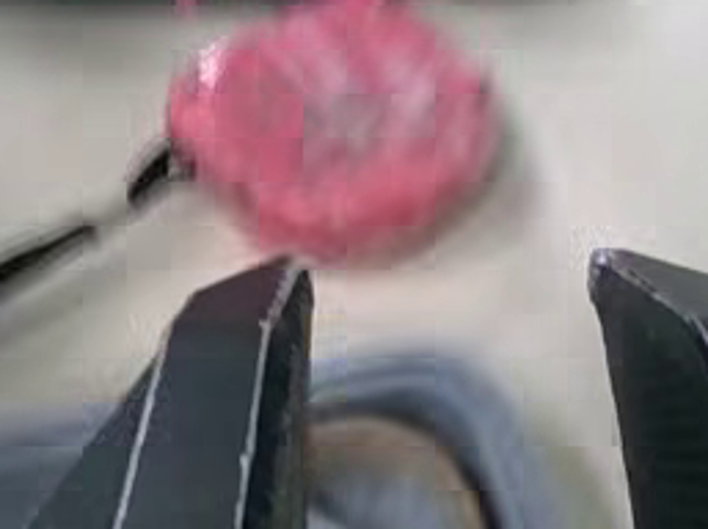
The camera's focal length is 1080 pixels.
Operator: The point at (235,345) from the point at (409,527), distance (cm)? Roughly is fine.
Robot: ~9 cm
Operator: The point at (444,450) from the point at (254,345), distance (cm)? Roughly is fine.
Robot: ~9 cm
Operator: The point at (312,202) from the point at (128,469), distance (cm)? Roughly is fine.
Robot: ~13 cm
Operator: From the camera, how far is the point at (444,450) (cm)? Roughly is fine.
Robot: ~16 cm
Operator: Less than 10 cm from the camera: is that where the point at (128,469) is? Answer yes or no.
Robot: yes
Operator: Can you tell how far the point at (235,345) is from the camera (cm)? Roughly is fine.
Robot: ~8 cm
